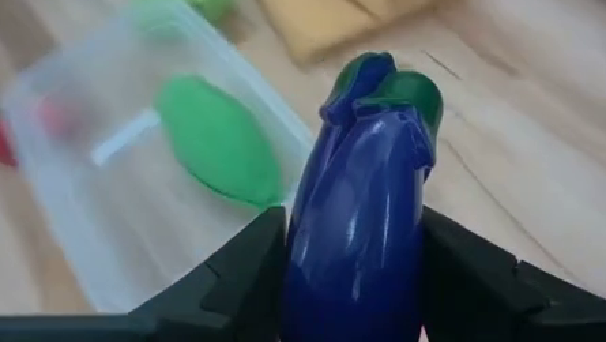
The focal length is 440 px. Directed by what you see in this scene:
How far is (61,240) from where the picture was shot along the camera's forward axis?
8.01 inches

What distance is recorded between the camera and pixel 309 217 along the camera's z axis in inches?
3.43

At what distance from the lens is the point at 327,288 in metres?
0.08

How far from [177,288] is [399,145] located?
0.158 ft

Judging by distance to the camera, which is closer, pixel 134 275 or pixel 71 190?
pixel 134 275

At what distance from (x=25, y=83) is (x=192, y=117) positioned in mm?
105

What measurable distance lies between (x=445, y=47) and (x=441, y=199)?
10.9 centimetres

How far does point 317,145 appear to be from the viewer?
97 millimetres

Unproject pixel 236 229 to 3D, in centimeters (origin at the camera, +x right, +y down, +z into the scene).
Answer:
(-3.8, 3.3, 25.2)

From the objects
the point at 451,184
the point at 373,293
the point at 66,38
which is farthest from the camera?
the point at 66,38

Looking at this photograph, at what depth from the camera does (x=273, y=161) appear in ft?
0.76

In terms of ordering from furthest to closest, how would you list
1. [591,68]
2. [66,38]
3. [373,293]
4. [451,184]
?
[66,38], [591,68], [451,184], [373,293]

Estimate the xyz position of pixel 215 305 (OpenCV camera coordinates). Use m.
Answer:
(-0.012, 0.018, 0.062)

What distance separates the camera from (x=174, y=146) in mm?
242

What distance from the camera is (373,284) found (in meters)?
0.08

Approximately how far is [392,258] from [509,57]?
9.63 inches

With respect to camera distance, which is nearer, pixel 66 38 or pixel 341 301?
pixel 341 301

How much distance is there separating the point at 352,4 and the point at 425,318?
0.25 meters

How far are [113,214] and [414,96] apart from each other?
0.22 meters

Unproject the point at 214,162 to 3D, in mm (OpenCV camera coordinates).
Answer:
(-45, -4, 227)

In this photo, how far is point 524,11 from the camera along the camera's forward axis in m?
0.29

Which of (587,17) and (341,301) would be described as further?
(587,17)

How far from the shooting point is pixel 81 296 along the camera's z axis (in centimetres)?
24.7
